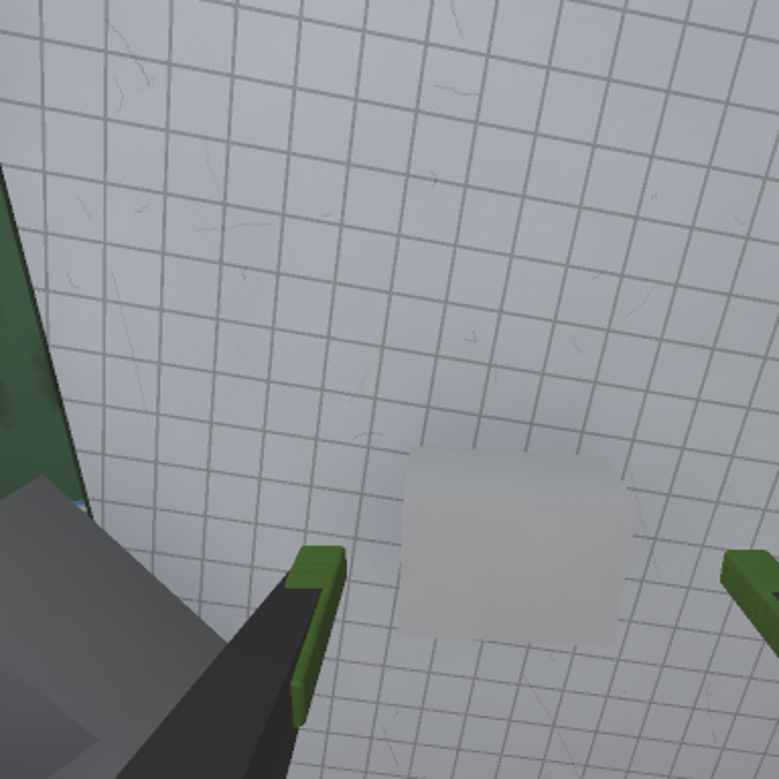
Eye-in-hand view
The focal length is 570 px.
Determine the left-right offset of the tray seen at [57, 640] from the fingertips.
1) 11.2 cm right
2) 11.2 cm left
2)
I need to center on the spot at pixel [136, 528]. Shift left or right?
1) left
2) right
1)
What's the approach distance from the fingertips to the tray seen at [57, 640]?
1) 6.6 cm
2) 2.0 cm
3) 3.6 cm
2)
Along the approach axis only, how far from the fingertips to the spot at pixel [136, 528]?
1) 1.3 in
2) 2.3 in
2)
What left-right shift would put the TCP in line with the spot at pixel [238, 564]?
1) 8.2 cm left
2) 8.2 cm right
1)
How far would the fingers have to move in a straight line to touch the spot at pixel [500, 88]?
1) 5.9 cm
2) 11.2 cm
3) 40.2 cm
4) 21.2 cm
2)
